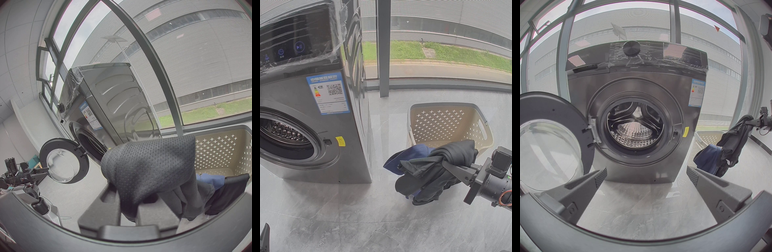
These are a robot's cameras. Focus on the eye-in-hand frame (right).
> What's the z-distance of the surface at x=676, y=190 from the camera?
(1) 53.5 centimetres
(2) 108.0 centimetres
(1) 53.5 centimetres
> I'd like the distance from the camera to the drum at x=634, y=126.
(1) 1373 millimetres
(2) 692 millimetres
(2) 692 millimetres
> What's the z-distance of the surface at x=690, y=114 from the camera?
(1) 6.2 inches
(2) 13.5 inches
(2) 13.5 inches
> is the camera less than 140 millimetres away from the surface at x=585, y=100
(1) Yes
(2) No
(2) No
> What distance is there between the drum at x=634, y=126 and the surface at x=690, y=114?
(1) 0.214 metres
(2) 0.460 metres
(2) 0.460 metres
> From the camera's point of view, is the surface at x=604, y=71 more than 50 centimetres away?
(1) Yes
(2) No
(2) No
